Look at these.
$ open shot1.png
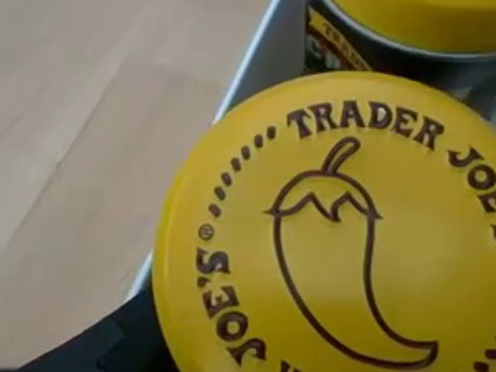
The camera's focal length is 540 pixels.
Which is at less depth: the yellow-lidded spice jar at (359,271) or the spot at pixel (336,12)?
yellow-lidded spice jar at (359,271)
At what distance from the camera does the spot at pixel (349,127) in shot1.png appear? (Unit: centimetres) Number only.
6.4
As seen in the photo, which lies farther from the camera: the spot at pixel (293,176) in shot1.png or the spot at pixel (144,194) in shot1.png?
spot at pixel (144,194) in shot1.png
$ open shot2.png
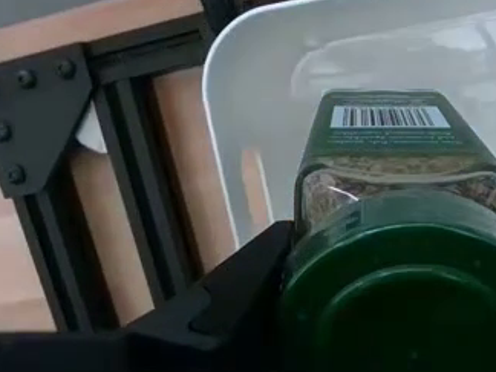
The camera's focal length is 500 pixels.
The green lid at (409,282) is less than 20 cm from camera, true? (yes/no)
Yes
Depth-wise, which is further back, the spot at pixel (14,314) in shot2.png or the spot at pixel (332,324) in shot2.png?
spot at pixel (14,314) in shot2.png
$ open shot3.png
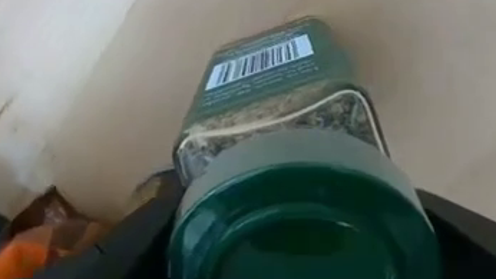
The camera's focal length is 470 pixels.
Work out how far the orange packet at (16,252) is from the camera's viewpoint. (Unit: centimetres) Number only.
15.9
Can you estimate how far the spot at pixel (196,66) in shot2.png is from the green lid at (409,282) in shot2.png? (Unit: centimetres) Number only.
18.2
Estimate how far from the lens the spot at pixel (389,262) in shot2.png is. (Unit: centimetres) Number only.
6.9
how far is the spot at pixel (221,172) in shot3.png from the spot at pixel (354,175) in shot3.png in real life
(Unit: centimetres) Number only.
2.2
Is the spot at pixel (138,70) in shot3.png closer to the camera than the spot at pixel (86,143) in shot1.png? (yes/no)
Yes
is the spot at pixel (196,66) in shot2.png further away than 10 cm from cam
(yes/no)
Yes
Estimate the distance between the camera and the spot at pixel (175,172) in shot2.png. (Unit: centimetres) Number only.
25.2
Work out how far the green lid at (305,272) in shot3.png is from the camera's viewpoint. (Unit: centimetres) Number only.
7.5
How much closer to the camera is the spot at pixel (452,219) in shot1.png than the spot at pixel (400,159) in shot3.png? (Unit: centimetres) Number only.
12.6
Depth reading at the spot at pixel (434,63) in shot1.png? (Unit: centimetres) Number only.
8.9
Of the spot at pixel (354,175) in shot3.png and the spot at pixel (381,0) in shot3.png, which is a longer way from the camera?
spot at pixel (381,0) in shot3.png
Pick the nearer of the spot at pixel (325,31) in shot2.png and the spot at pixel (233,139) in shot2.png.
spot at pixel (233,139) in shot2.png
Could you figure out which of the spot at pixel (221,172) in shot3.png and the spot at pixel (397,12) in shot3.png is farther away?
spot at pixel (397,12) in shot3.png
